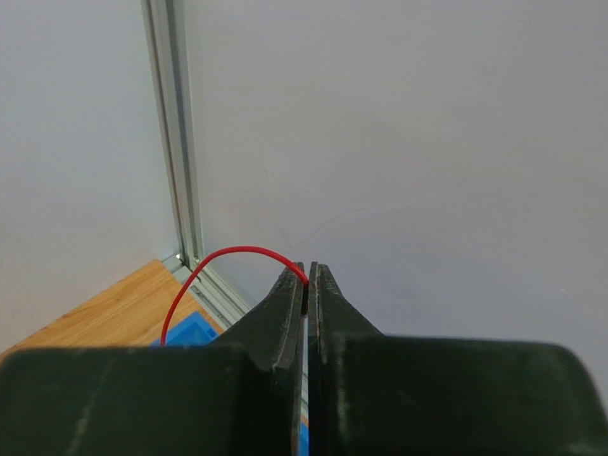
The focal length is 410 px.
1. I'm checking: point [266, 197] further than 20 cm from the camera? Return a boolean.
True
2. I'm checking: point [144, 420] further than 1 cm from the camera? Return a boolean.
True
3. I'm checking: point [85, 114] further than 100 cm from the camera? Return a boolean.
False
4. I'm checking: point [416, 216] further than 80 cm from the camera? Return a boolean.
False
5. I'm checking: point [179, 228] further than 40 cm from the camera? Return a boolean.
True
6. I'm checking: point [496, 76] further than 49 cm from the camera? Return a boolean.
False
